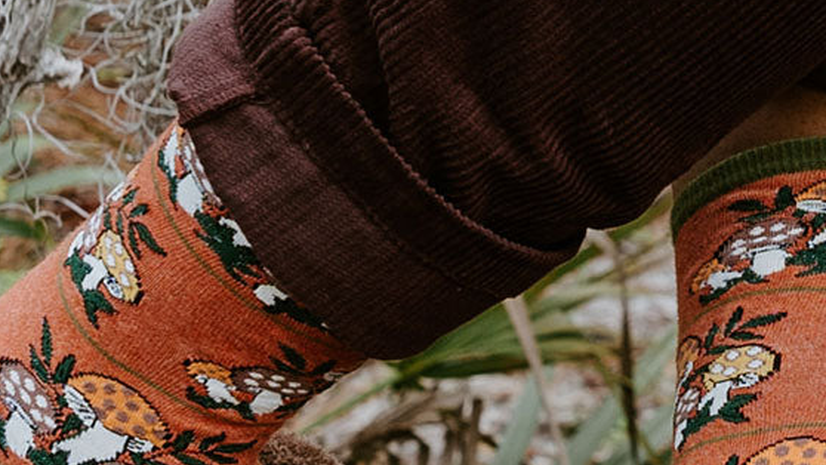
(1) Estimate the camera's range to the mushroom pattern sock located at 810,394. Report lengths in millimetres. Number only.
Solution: 730
